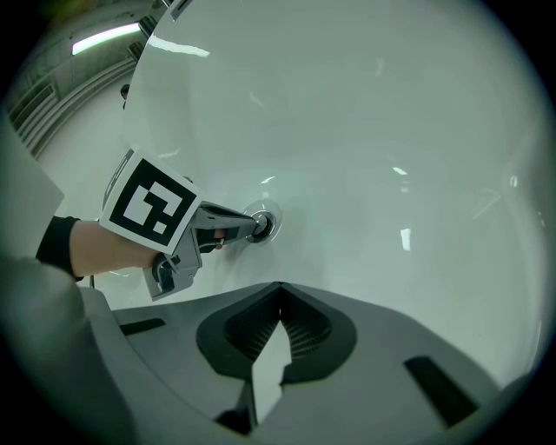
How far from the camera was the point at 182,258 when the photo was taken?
0.366 feet

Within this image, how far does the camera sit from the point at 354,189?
216mm

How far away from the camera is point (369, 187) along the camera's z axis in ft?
0.665

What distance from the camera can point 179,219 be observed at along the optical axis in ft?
0.295

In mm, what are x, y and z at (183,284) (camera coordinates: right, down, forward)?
(-122, 83, 134)

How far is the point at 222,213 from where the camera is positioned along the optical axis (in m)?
0.193

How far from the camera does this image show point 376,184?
0.198 m

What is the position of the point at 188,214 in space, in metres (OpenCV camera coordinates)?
(-0.074, -0.004, 0.094)

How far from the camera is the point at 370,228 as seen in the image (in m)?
0.196

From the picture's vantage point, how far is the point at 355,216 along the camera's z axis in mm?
210

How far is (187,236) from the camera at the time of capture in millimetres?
110
